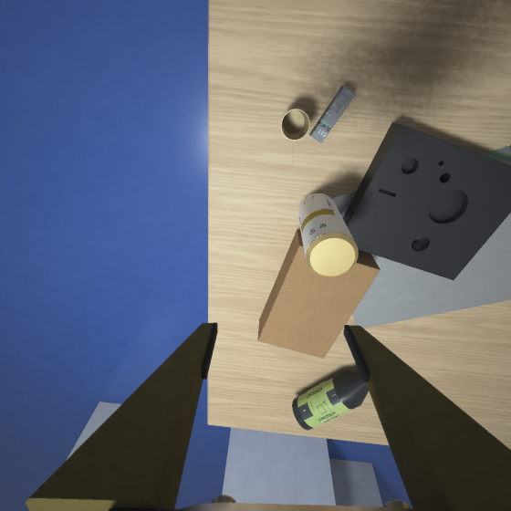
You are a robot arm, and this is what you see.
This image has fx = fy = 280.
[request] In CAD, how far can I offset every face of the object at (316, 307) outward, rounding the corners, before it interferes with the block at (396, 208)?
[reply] Approximately 0.8cm.
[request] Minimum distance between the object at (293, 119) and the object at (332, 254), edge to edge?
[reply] Approximately 7.9cm.
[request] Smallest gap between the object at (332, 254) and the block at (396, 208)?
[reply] Approximately 1.3cm.
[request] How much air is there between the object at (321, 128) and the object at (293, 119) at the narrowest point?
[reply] Approximately 1.0cm.
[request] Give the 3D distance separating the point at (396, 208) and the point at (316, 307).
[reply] Approximately 17.5cm.
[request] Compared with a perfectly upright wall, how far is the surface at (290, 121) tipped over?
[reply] Approximately 90°.
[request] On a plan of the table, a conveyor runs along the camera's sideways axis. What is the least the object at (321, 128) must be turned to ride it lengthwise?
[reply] Approximately 58°.
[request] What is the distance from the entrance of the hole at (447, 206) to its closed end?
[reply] Approximately 1.1cm.
